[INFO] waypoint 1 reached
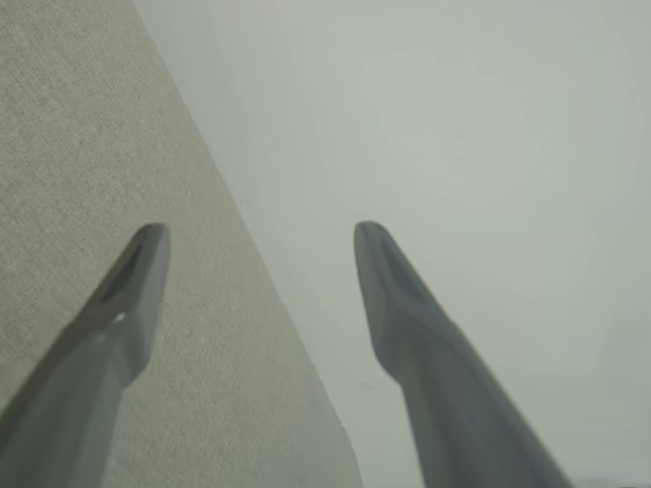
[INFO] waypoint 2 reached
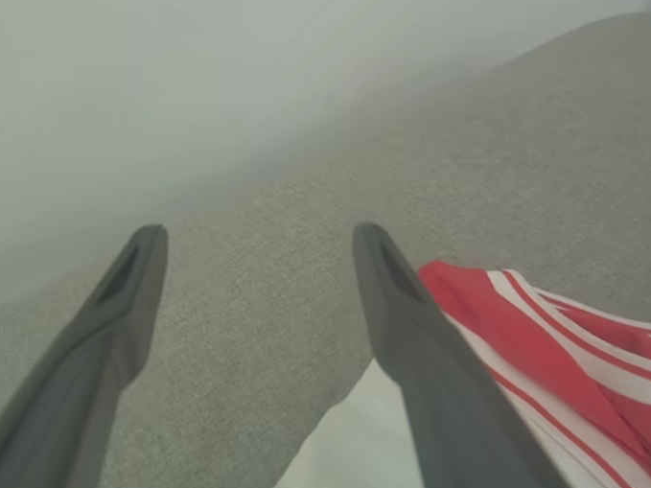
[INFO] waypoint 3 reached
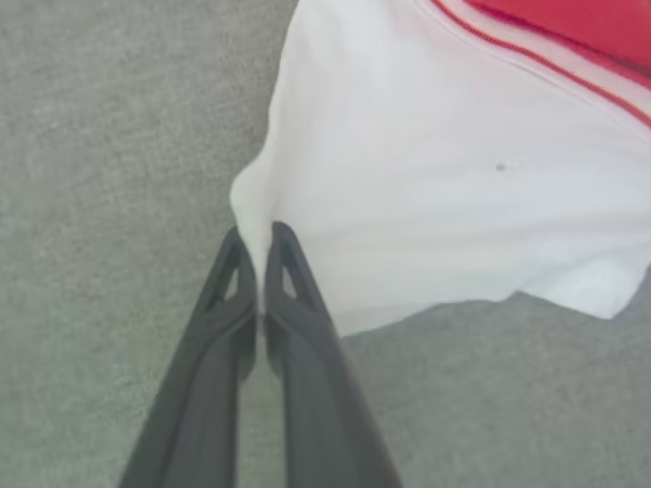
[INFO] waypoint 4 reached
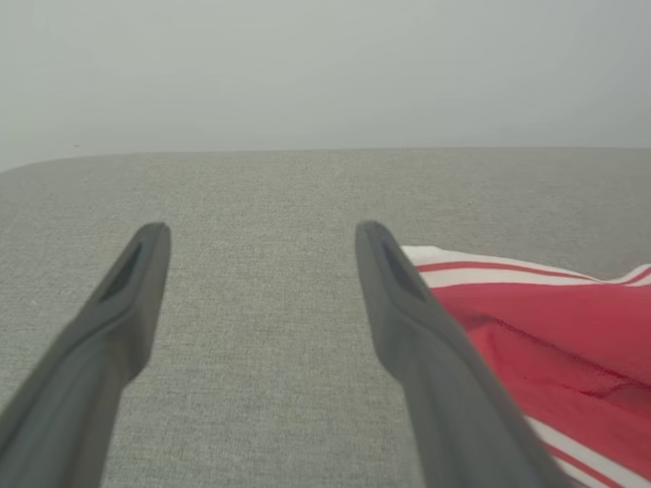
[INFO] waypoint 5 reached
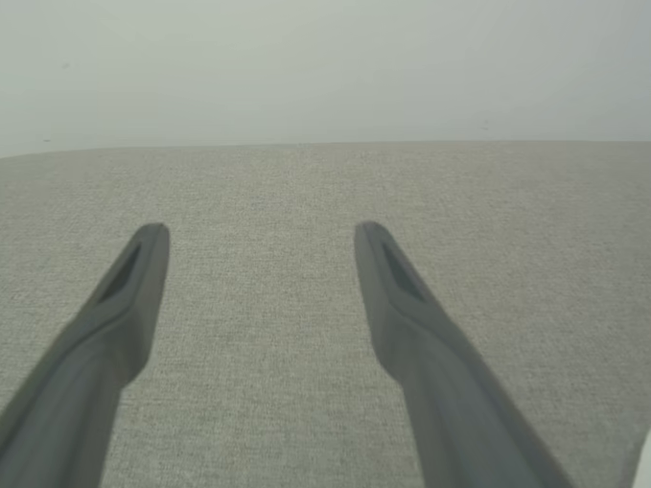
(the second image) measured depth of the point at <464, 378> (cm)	7.1
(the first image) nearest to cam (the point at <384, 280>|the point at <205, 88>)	point at <384, 280>
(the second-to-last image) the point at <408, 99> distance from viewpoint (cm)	64.9
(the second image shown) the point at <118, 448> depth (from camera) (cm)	22.4
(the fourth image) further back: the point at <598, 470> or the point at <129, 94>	point at <129, 94>
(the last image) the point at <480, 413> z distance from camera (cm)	6.7
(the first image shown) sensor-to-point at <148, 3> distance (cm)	53.3
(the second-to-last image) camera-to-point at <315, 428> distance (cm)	22.1
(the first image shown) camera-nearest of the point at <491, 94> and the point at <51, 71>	point at <51, 71>
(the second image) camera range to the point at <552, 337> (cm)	24.7
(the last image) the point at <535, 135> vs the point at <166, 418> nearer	point at <166, 418>
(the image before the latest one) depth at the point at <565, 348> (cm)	23.3
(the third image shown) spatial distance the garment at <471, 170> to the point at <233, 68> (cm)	8.4
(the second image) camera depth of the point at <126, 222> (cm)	50.3
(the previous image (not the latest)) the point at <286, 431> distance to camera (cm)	21.9
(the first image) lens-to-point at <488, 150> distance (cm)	66.1
